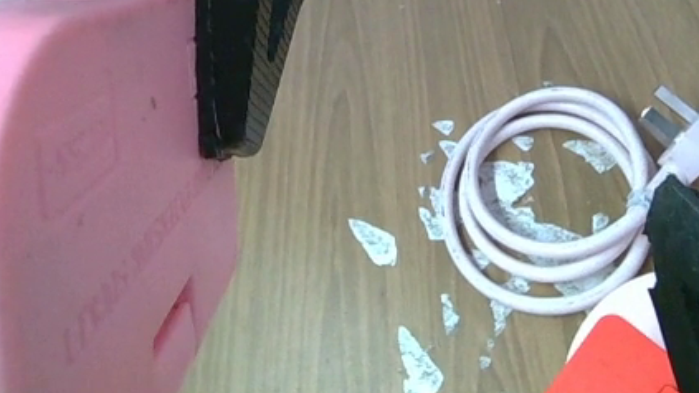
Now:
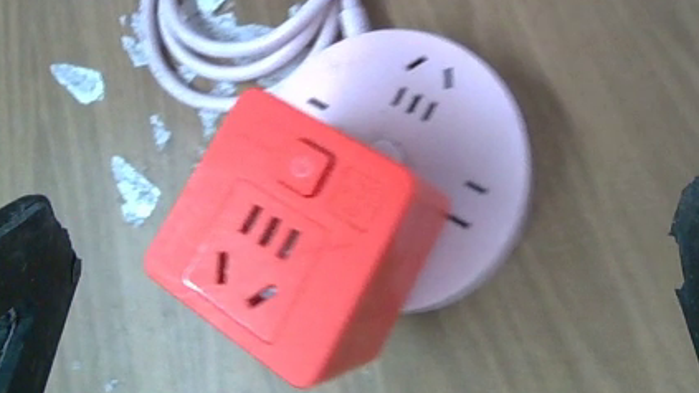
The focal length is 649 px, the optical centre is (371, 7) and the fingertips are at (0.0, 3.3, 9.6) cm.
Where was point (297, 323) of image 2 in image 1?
out of view
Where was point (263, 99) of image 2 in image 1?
[621, 327]
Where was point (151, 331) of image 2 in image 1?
out of view
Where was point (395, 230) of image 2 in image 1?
out of view
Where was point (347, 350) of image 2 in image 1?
out of view
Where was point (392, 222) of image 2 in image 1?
out of view
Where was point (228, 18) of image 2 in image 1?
[526, 213]
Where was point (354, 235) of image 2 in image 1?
out of view
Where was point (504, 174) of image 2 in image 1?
out of view
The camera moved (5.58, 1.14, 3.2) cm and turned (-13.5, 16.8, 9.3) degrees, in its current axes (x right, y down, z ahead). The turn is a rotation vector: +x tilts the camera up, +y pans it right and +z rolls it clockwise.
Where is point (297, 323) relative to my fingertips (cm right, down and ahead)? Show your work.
Match in image 1: out of view, so can't triangulate
Estimated depth ~ 15.9 cm
Right of the camera = (x - centre x) * depth / focal length = (297 - 371) * 15.9 / 649 = -1.8 cm
Down from the camera = (y - centre y) * depth / focal length = (323 - 7) * 15.9 / 649 = 7.7 cm
Offset = (right, down, depth) - fingertips = (-1.8, 7.7, 15.9) - (0.0, 3.3, 9.6) = (-1.8, 4.4, 6.3) cm
Between the fingers? no
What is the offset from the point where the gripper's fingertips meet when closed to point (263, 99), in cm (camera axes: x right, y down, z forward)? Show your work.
Match in image 1: (621, 327)
Lens distortion: small
Corrected for the turn = (621, 327) rotated by (13.5, -16.8, -9.3) degrees = (439, 116)
Shift in x = 439 - 263 = 176 px
Pixels from centre = 439 - 371 = 68 px
Depth = (focal length * move right - pixels from centre * move ahead) / shift = (649 * 5.58 - 68 * 3.2) / 176 = (3621.42 - 217.6) / 176 = 3403.82 / 176 = 19.3 cm
Right of the camera = (x - centre x) * depth / focal length = (263 - 371) * 19.3 / 649 = -3.2 cm
Down from the camera = (y - centre y) * depth / focal length = (99 - 7) * 19.3 / 649 = 2.7 cm
Offset = (right, down, depth) - fingertips = (-3.2, 2.7, 19.3) - (0.0, 3.3, 9.6) = (-3.2, -0.6, 9.7) cm
Between the fingers? no
